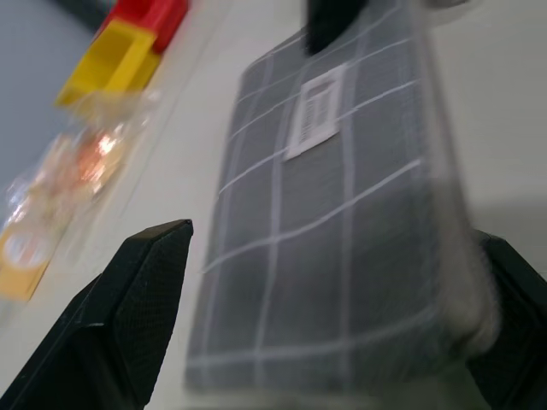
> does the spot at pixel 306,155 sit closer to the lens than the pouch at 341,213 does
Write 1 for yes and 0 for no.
0
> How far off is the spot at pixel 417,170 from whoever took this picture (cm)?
9.3 centimetres.
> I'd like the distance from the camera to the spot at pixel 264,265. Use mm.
122 millimetres.
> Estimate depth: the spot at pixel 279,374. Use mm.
97 millimetres.
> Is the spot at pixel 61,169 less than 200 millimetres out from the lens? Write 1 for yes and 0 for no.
0
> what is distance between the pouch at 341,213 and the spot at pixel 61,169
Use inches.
16.9 inches.
